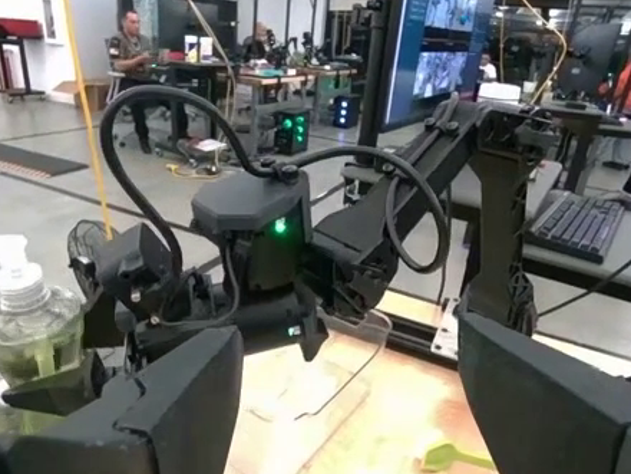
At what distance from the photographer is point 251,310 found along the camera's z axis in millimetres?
323

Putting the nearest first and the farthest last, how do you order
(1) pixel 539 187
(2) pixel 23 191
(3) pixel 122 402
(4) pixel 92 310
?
(3) pixel 122 402 < (4) pixel 92 310 < (1) pixel 539 187 < (2) pixel 23 191

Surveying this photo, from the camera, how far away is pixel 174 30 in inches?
166.29

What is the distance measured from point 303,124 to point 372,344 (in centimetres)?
473.8

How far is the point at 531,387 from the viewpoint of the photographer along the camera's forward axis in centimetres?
7.7

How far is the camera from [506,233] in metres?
0.556

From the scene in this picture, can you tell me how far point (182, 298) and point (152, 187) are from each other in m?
3.851

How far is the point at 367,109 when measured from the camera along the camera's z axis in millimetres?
1090

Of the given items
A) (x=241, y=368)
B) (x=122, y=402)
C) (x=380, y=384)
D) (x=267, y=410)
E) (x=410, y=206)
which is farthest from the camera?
(x=380, y=384)

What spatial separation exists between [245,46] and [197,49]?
2.338 feet

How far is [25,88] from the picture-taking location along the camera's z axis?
5.858 m

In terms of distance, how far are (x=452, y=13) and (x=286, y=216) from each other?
1137 mm

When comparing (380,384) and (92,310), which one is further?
(380,384)

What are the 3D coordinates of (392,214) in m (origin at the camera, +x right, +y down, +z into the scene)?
(0.061, -0.018, 0.376)

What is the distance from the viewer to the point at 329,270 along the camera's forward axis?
1.107 feet

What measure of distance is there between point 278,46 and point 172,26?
1.292m

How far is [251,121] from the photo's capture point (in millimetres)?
4879

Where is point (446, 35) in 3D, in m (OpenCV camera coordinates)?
(0.340, -0.524, 1.228)

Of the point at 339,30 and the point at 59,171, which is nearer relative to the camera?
the point at 59,171

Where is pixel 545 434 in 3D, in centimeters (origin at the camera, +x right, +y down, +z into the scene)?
(3.7, 3.1, 7.3)

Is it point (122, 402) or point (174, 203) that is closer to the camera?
point (122, 402)

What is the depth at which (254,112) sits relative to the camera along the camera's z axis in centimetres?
482.4

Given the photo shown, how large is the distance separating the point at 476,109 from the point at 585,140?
3294mm
